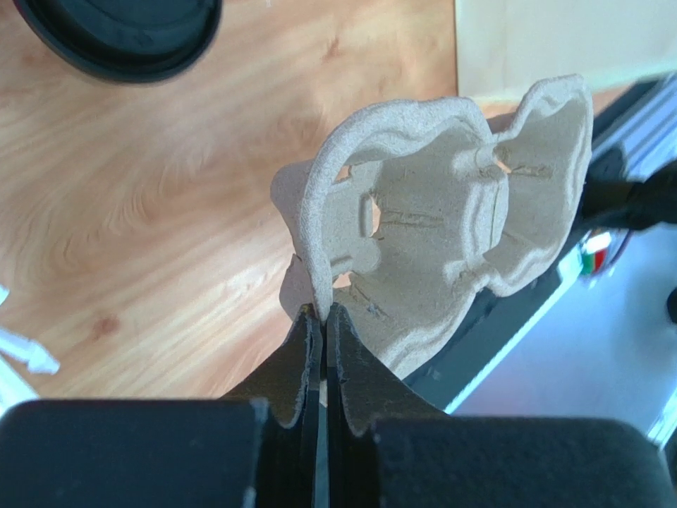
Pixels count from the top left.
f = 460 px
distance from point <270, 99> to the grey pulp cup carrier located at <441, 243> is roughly 22 centimeters
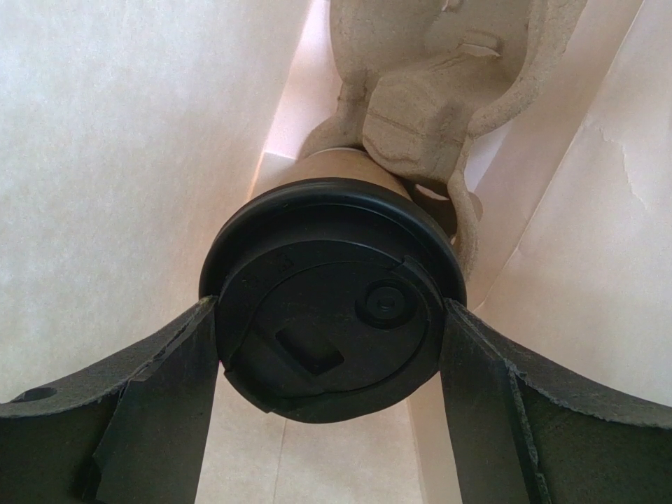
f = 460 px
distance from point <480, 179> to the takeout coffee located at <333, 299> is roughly 13 centimeters
